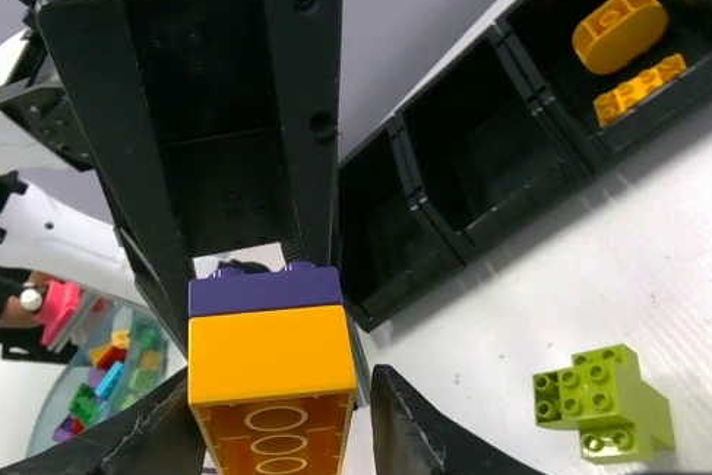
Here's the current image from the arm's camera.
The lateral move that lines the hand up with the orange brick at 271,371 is 0.002 metres left.
